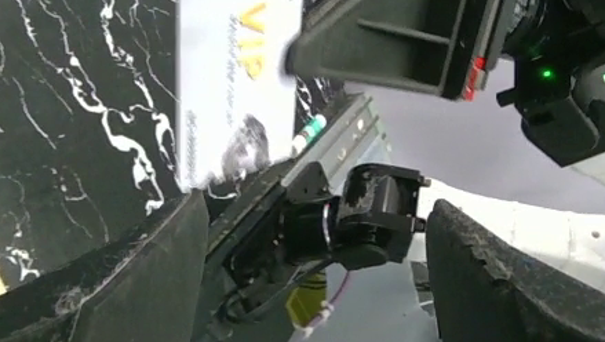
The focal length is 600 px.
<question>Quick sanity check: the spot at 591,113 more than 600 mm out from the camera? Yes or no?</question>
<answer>No.</answer>
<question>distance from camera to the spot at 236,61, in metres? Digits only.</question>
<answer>0.200</answer>
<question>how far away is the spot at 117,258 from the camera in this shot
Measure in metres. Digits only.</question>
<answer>0.101</answer>
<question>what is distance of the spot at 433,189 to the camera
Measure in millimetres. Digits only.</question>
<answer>550</answer>
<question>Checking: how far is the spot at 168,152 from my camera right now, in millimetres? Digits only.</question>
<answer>500</answer>
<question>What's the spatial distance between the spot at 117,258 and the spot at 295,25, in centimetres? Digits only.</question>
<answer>13.4</answer>
